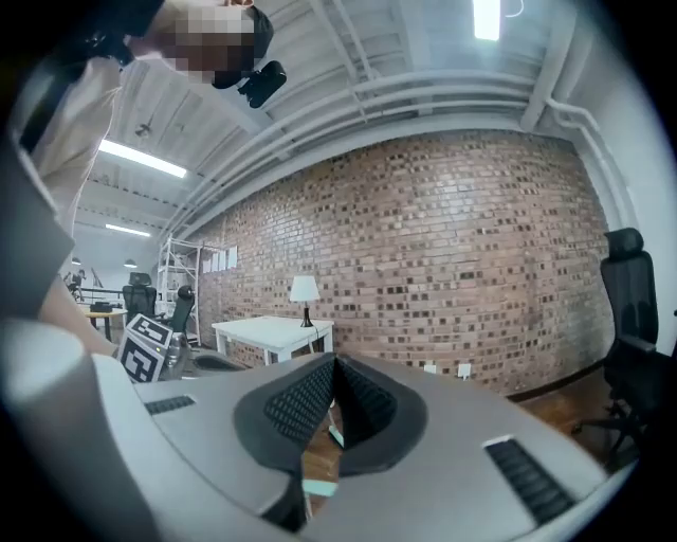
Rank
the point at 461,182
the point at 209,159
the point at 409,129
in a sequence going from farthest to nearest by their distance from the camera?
1. the point at 209,159
2. the point at 409,129
3. the point at 461,182

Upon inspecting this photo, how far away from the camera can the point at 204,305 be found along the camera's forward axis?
209.2 centimetres

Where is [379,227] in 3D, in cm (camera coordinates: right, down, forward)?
(31.6, -31.2, 118.1)

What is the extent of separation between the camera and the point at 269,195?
1.715 meters

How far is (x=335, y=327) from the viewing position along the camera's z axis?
1.218m

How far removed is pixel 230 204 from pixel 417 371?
2791 mm

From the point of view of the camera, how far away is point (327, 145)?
1446 millimetres

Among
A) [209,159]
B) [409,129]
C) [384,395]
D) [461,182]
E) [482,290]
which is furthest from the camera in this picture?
[209,159]

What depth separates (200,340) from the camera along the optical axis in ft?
6.845

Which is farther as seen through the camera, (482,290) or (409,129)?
(409,129)

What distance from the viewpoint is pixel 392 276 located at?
1.102 metres

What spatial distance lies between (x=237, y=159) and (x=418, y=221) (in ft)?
7.526

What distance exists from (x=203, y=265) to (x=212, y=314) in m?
0.885

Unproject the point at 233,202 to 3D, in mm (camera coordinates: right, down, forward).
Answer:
(-1566, -966, 2013)

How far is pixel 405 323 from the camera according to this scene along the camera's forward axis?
3.365 feet

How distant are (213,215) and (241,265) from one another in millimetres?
1424

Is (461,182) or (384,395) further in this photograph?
(461,182)

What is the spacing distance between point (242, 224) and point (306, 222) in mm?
1034

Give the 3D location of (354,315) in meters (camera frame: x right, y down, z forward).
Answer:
(0.126, 0.370, 1.172)

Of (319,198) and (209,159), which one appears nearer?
(319,198)

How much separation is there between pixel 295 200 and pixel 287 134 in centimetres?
66.3

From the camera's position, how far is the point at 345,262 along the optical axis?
4.122 feet

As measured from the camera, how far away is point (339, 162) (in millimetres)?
1389
